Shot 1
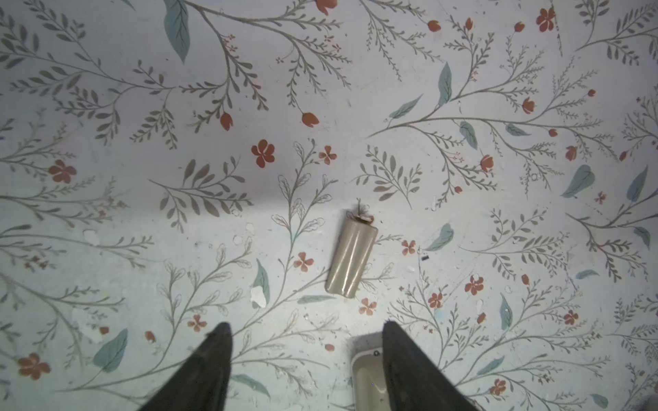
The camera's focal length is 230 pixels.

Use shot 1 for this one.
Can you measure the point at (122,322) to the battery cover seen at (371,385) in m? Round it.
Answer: My estimate is 0.18 meters.
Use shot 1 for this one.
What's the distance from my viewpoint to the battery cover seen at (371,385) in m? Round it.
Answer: Its depth is about 0.17 meters.
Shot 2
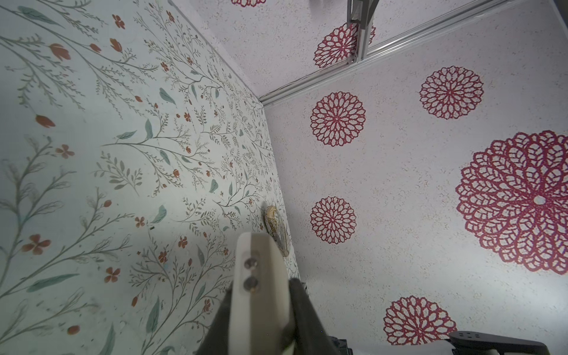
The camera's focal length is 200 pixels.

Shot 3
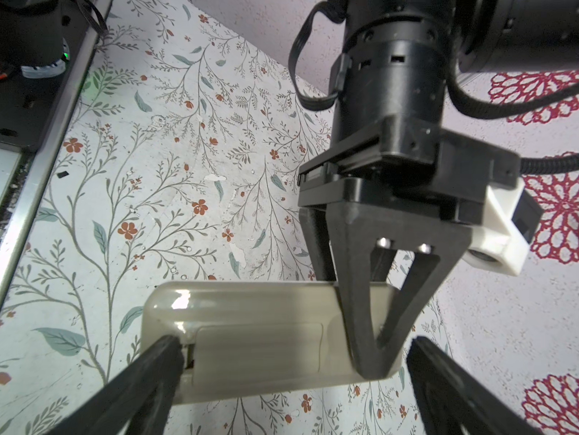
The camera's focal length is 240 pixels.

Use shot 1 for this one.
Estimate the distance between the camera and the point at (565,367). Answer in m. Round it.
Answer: 0.21 meters from the camera.
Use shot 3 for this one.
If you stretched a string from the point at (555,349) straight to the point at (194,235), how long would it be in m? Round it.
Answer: Looks like 0.68 meters.
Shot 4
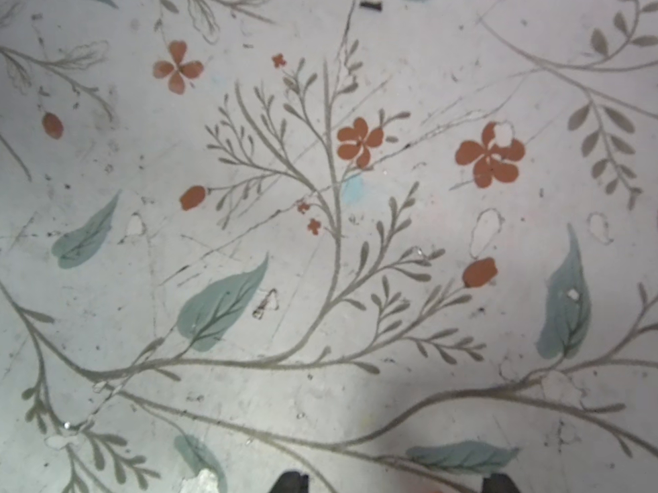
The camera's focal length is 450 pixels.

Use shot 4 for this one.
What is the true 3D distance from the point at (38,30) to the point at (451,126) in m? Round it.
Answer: 0.13 meters
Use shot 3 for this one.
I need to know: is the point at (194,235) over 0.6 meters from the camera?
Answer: no
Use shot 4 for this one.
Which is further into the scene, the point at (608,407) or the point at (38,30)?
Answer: The point at (38,30) is the farther one.
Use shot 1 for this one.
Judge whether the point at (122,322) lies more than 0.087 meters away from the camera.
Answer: yes
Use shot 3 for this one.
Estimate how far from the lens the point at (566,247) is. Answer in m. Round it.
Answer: It's 0.46 meters away.
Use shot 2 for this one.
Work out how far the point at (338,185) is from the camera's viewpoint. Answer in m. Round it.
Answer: 0.78 meters, roughly.
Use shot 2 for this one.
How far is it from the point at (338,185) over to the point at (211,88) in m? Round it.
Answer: About 0.56 meters, straight-line.
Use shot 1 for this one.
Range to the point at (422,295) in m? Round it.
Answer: Around 0.19 meters.
